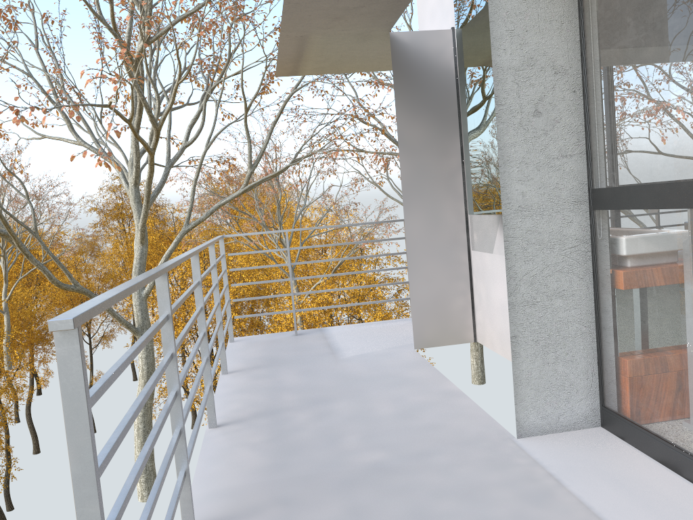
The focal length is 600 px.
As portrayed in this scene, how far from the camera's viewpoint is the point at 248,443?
9.55ft

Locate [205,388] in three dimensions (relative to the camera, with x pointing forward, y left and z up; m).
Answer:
(3.14, 0.74, -0.70)

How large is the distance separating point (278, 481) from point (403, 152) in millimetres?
2616

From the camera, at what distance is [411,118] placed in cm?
435

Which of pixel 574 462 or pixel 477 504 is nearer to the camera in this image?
pixel 477 504

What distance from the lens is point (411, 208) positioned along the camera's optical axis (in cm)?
440

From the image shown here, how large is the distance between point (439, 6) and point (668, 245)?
3061 millimetres

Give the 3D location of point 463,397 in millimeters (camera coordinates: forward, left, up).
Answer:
(3299, -645, -790)

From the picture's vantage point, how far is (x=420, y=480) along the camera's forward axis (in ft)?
7.77

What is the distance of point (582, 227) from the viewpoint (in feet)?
8.74

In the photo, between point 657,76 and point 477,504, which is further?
point 657,76

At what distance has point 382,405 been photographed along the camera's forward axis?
10.8ft

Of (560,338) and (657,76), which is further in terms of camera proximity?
(657,76)

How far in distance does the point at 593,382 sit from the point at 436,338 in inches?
71.8

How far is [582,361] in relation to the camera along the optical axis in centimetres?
271

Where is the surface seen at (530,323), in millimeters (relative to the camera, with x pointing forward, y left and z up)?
(2659, -817, -307)

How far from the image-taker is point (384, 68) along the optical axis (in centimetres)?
541

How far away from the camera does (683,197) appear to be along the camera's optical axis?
2.07 metres

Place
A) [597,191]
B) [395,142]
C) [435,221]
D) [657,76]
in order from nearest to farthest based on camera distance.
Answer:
[597,191]
[435,221]
[657,76]
[395,142]

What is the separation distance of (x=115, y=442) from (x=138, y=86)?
1273cm

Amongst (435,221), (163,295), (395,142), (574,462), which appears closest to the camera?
(163,295)

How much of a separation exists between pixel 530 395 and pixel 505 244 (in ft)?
2.26

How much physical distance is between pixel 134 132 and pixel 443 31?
31.4 feet
